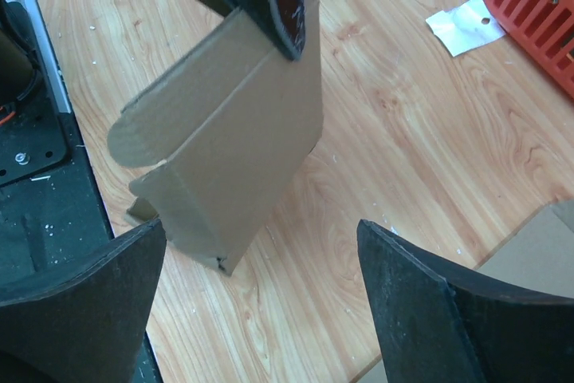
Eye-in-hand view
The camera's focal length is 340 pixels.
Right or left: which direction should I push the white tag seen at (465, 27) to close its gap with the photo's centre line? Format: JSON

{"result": "left"}

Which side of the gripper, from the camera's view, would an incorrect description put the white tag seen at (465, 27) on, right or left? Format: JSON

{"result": "left"}

